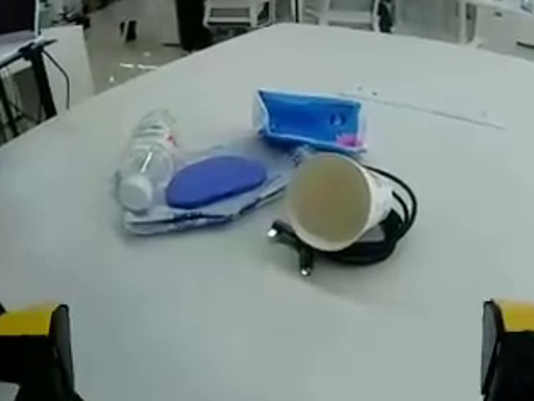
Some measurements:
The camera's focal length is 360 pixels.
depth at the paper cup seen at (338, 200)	0.26 metres
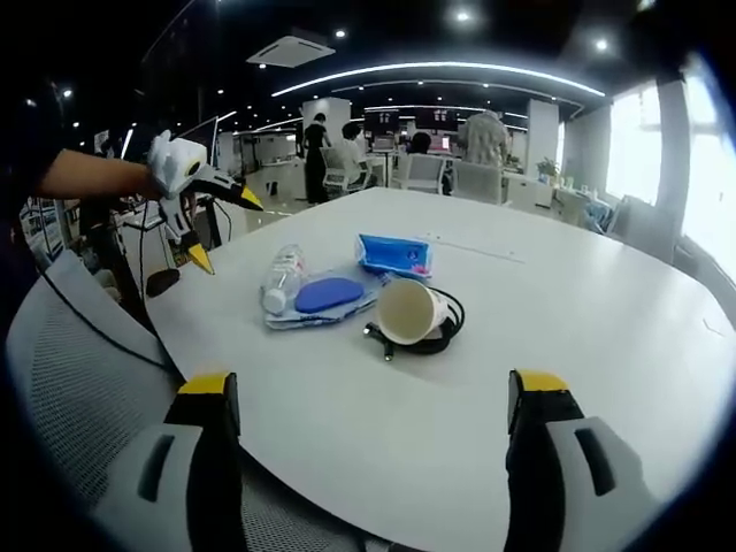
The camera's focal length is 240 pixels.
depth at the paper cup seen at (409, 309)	0.26 metres
